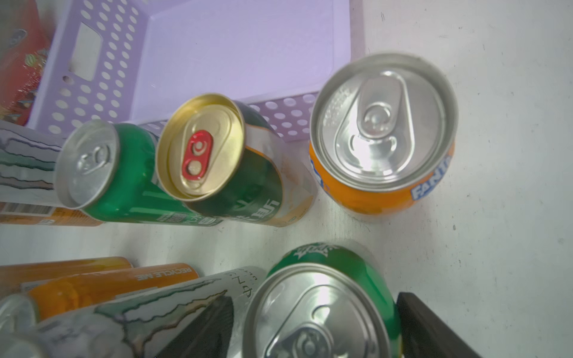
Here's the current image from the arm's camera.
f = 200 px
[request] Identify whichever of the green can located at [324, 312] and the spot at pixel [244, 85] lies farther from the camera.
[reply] the spot at pixel [244, 85]
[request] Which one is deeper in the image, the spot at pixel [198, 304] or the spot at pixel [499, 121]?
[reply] the spot at pixel [499, 121]
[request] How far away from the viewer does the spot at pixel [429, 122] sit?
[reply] 2.8 inches
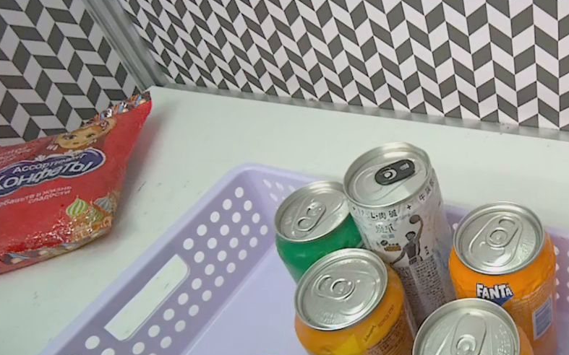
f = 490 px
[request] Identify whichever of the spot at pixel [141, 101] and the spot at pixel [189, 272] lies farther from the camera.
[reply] the spot at pixel [141, 101]
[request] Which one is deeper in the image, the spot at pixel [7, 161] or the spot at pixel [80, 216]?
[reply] the spot at pixel [7, 161]
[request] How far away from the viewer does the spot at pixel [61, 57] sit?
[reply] 33.0 inches
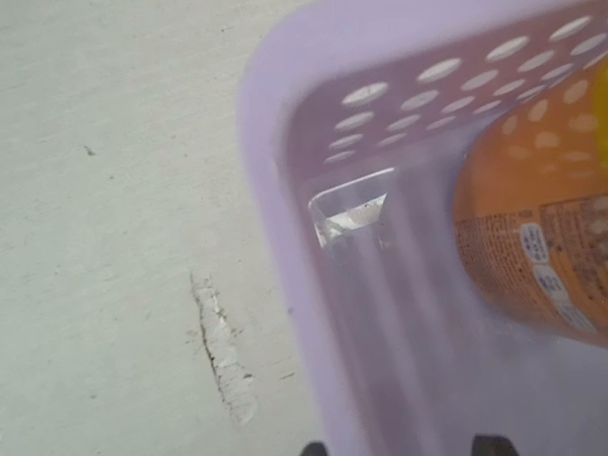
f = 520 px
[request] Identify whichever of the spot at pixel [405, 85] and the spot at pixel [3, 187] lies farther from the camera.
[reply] the spot at pixel [3, 187]
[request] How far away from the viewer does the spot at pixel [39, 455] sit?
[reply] 6.1 inches
